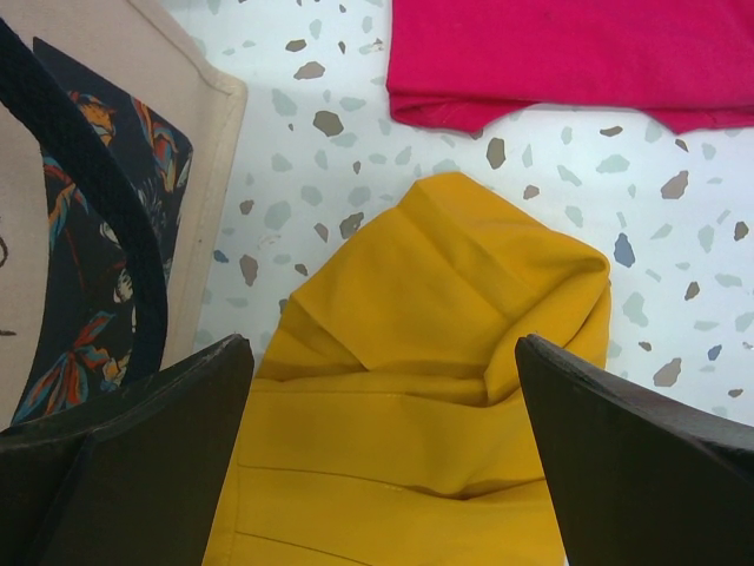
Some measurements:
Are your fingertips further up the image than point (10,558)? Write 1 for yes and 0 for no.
1
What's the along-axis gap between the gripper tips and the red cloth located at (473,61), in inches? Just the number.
8.4
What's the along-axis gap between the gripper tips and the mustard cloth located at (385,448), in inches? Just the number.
0.5
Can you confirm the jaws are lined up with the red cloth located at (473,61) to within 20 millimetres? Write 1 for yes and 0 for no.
0
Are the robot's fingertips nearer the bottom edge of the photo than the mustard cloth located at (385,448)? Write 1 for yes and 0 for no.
0
